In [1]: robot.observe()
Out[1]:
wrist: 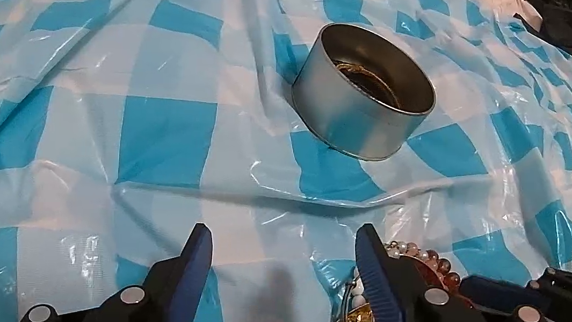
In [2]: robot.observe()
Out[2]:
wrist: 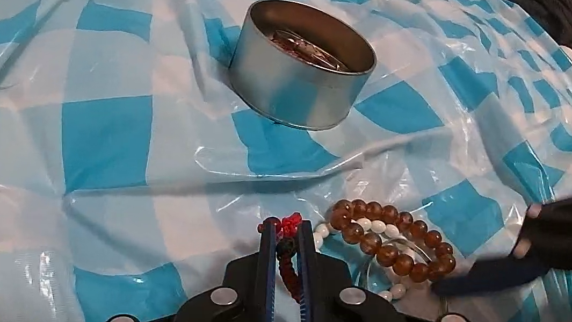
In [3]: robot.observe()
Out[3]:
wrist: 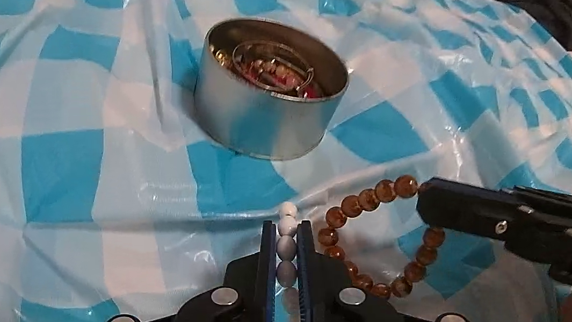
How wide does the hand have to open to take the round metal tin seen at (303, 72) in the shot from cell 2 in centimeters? approx. 8.9 centimetres
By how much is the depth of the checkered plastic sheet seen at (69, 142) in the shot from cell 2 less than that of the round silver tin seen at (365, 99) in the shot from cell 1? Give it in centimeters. 3.3 centimetres
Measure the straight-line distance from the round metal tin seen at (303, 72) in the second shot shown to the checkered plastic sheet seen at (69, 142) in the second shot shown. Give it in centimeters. approx. 14.3 centimetres
